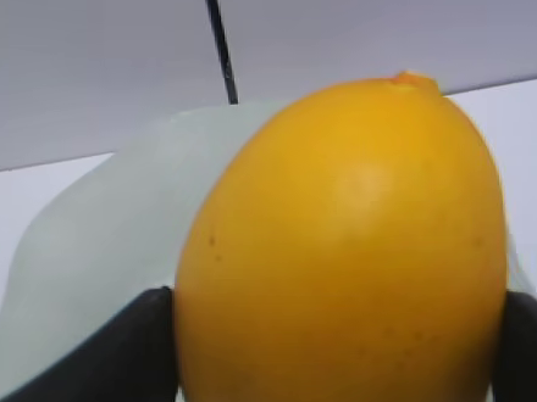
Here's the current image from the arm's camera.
the mango at <345, 256> sideways distance from gripper ... 0.1 cm to the right.
the plate at <78, 256> sideways distance from gripper ... 10.4 cm to the left.
depth to the mango at <345, 256> ... 8.7 cm.
